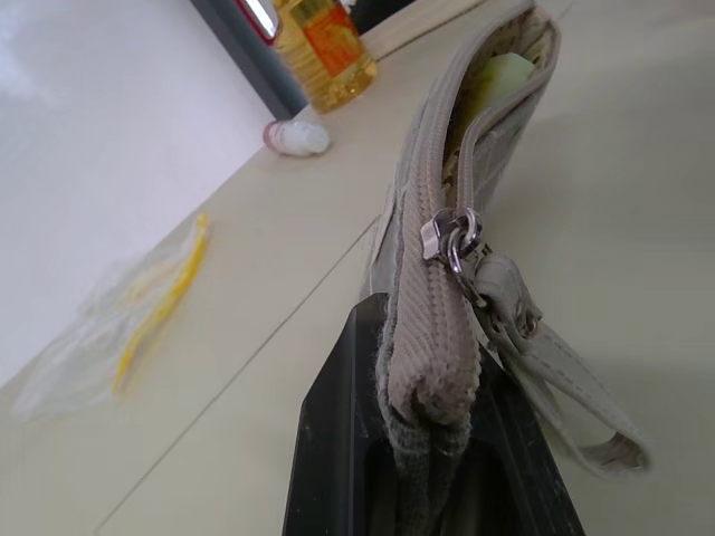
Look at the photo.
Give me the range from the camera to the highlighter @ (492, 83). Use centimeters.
12.3 centimeters
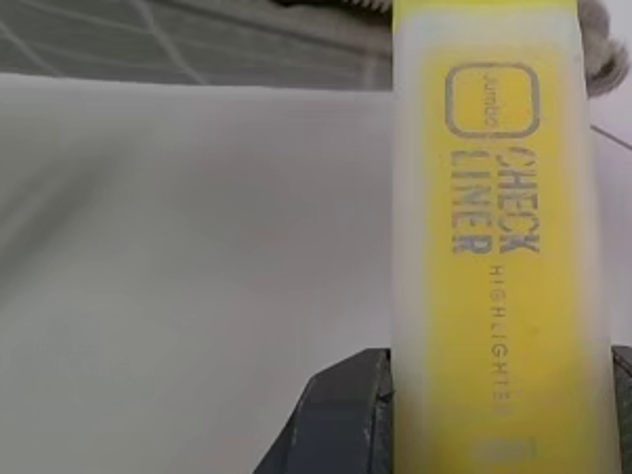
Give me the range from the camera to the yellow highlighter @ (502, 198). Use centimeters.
9.7 centimeters
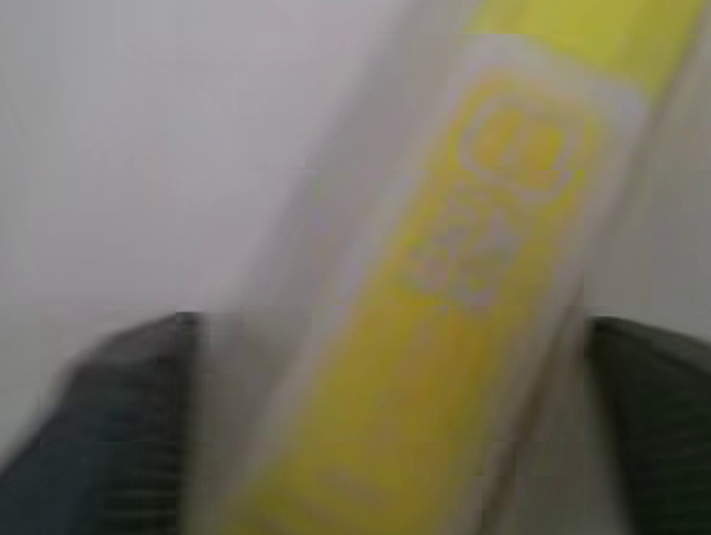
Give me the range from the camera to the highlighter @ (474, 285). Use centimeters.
9.1 centimeters
